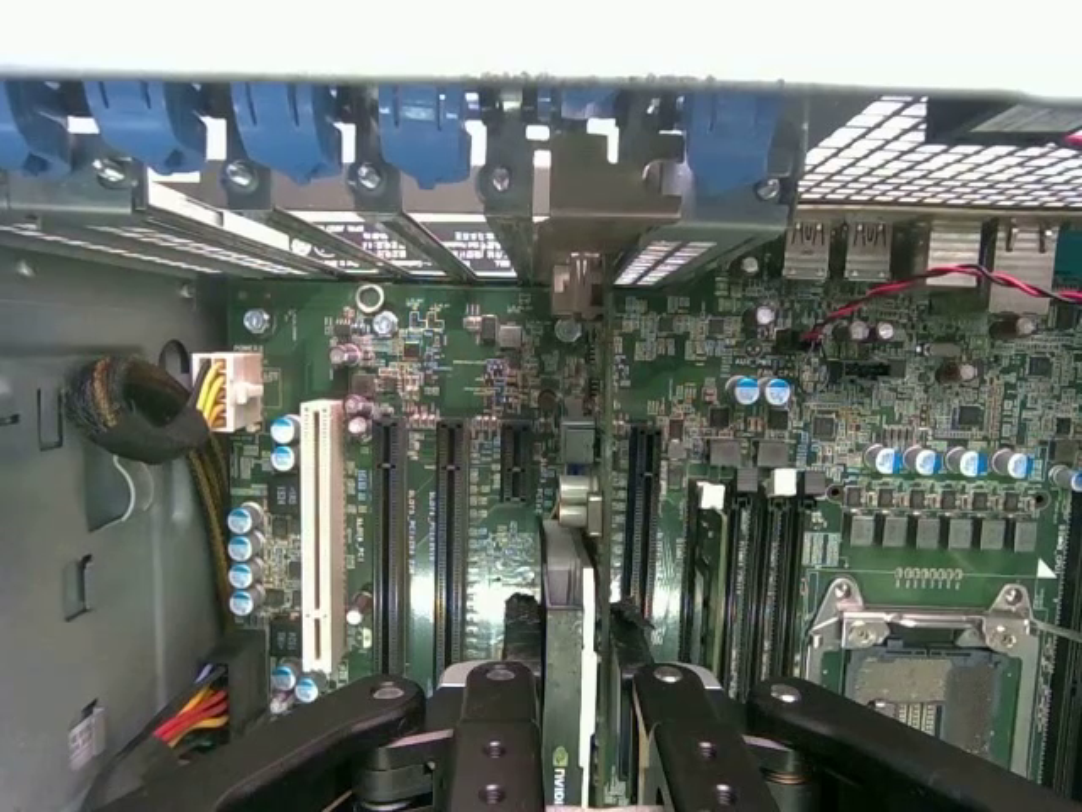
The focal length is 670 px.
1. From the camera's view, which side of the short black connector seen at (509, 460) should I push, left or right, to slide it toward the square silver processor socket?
left
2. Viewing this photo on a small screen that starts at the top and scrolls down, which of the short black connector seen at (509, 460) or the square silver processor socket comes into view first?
the short black connector
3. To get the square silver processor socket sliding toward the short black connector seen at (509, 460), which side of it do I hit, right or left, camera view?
right
